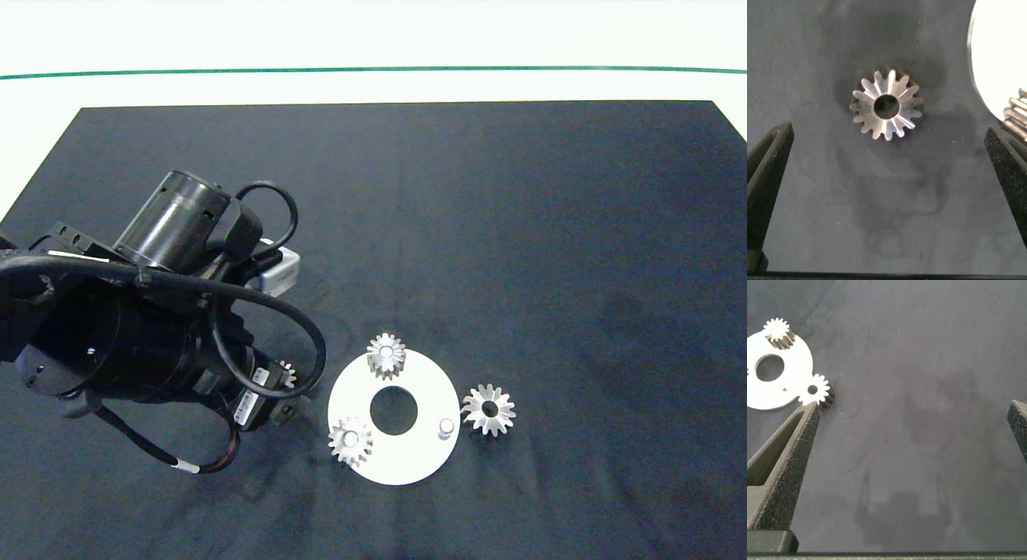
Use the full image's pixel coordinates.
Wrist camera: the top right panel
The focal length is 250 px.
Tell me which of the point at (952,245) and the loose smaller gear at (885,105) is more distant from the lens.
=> The point at (952,245).
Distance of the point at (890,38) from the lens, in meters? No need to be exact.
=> ~0.16 meters.
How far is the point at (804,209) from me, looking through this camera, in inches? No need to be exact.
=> ~8 inches.
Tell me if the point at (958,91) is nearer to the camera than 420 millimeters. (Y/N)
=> Y.
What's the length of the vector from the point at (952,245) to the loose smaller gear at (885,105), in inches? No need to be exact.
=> ~6 inches.
